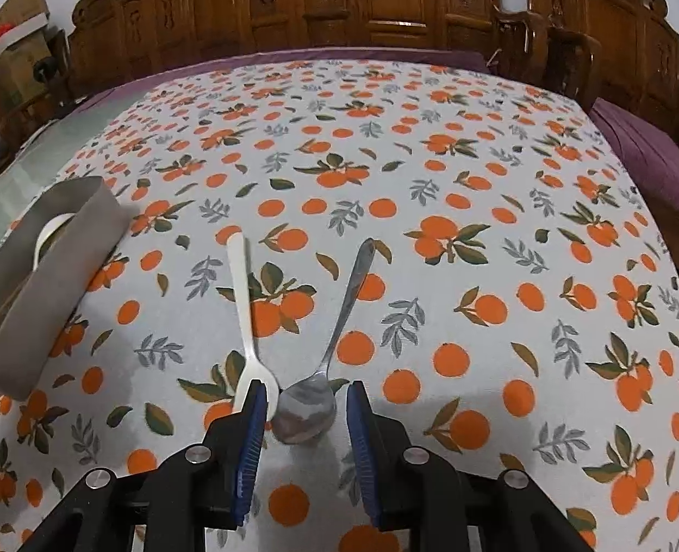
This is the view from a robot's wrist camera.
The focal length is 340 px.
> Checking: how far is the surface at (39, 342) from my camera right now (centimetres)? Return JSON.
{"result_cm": 18}
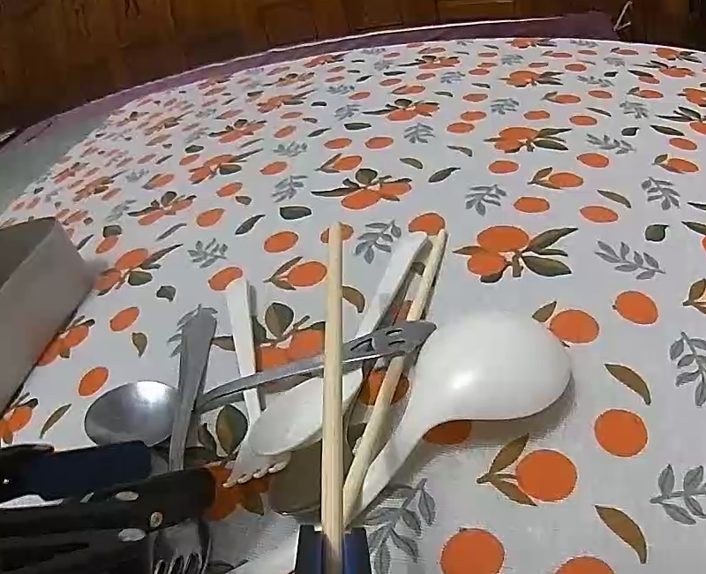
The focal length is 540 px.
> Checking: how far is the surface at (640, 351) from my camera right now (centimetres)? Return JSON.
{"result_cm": 20}
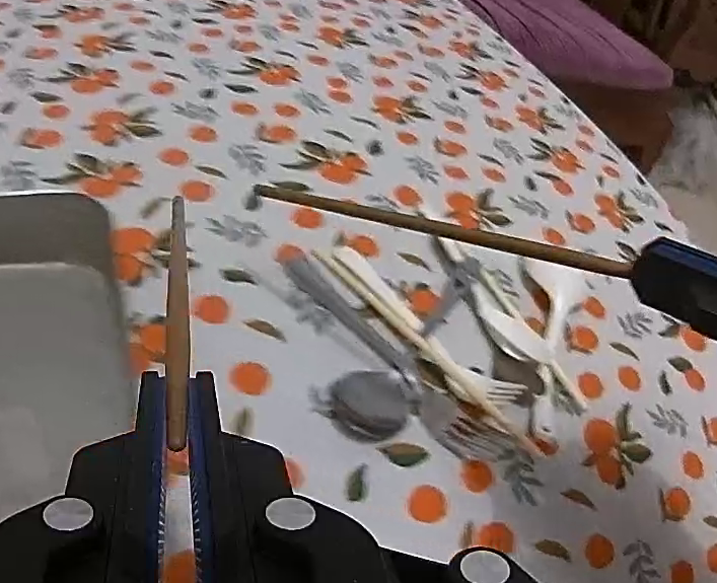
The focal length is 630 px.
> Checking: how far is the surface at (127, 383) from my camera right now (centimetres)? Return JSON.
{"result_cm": 29}
